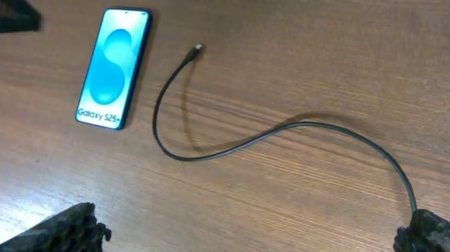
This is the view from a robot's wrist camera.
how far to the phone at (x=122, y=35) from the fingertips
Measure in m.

My estimate: 0.396 m.

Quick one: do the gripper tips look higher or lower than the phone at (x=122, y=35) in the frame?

The gripper tips are lower in the frame.

